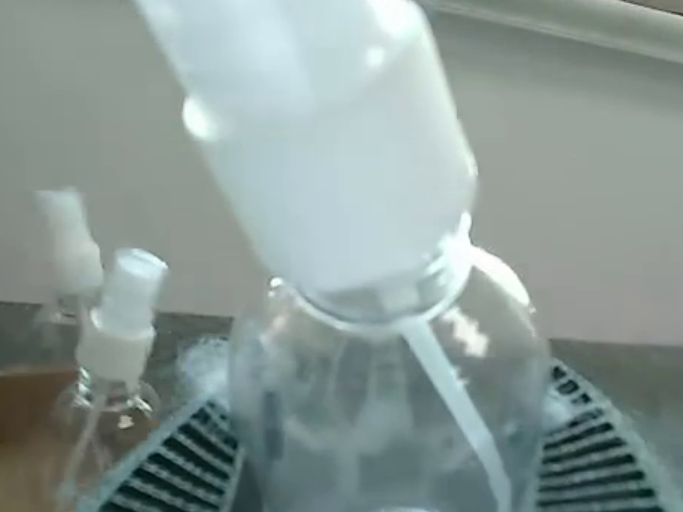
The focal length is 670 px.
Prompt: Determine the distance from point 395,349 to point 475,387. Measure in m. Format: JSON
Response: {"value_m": 0.013}

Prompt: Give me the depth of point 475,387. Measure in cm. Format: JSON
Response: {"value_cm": 9.6}

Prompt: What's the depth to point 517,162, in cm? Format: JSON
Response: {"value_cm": 49.4}

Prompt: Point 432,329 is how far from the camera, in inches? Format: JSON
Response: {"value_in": 3.7}

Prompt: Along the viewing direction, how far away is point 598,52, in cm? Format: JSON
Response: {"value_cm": 47.2}

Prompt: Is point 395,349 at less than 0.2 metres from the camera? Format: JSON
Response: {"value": true}

